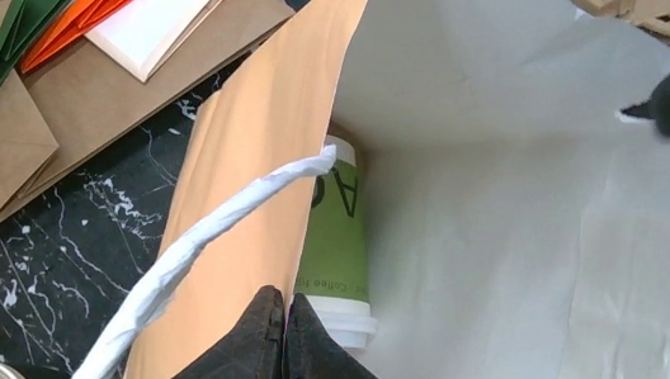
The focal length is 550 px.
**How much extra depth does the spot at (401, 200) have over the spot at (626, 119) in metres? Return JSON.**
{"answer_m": 0.115}

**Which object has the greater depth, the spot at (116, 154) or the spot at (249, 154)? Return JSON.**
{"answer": "spot at (116, 154)"}

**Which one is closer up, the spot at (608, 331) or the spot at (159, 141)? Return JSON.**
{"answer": "spot at (608, 331)"}

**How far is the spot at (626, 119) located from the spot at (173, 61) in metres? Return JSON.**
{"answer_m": 0.319}

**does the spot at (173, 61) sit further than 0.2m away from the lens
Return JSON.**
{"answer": true}

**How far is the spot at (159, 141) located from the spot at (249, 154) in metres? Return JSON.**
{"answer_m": 0.277}

